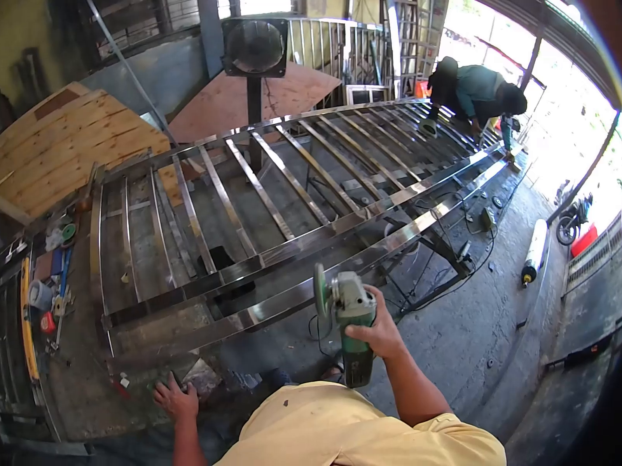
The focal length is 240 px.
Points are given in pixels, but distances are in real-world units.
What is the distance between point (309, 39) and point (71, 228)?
2.157 metres

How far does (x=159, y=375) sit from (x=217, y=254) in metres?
0.790

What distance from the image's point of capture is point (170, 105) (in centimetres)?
139.1

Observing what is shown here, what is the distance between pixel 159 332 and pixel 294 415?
480 millimetres

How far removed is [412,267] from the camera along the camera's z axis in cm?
159.0

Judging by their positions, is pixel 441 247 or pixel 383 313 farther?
pixel 441 247

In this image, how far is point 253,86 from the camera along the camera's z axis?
1.242 m

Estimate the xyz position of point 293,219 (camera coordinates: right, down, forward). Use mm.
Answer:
(-118, -97, 1660)

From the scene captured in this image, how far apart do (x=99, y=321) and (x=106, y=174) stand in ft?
2.391

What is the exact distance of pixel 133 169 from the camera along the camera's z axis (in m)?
0.880

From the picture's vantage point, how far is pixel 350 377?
42.2 cm

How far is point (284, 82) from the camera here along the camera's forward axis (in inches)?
69.86

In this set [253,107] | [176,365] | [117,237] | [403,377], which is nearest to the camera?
[403,377]

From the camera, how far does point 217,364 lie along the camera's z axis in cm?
54.8

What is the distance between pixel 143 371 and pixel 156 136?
157.7 centimetres

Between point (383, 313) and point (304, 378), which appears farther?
point (304, 378)

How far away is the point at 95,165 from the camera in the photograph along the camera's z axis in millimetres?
755

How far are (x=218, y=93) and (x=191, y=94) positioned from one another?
0.695 ft

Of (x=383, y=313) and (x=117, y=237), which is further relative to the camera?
(x=117, y=237)

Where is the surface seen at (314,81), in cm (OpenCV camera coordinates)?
(7.8, -137.2, 187.0)

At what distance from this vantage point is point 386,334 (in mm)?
380

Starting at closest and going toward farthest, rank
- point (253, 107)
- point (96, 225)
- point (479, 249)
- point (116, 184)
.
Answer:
point (96, 225)
point (116, 184)
point (479, 249)
point (253, 107)

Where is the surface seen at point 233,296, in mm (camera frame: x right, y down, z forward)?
(-383, 321, 1128)
